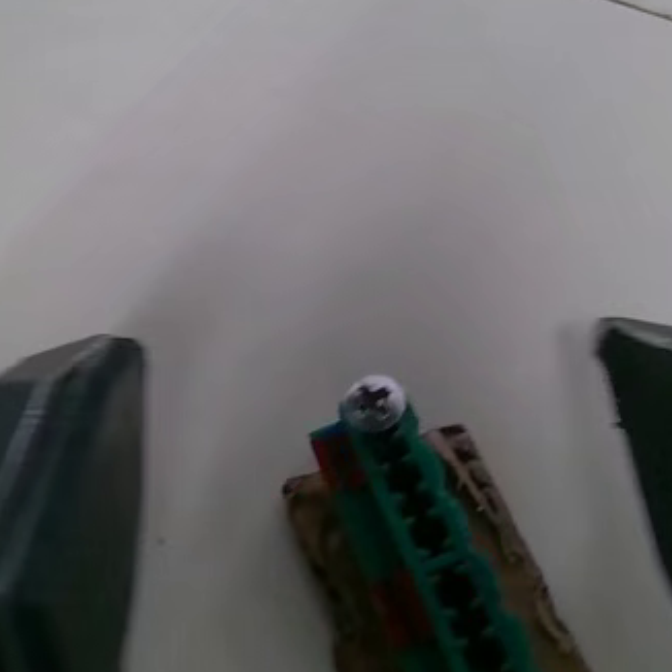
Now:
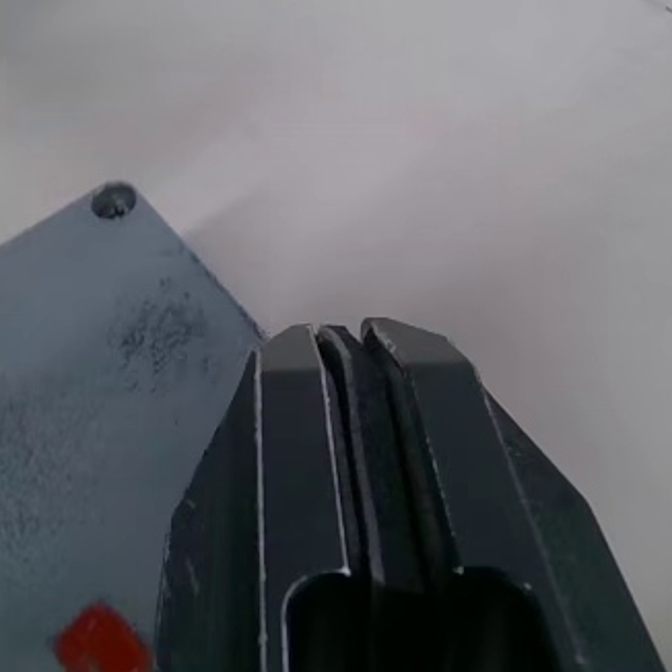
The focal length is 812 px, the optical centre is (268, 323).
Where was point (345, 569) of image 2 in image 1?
on the gripper
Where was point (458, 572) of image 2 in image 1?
on the gripper
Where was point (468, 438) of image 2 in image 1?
on the gripper
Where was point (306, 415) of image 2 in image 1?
on the gripper
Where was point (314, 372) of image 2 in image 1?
on the gripper
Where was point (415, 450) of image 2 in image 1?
on the gripper
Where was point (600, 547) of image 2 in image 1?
on the gripper
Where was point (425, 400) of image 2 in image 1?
on the gripper
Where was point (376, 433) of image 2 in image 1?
on the gripper
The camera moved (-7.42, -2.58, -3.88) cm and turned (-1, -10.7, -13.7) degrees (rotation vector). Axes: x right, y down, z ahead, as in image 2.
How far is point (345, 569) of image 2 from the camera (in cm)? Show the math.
Match in image 1: it moves with the camera, so can't triangulate
Depth ≈ 5.8 cm
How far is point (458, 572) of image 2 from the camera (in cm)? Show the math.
Match in image 1: it moves with the camera, so can't triangulate
Depth ≈ 5.7 cm
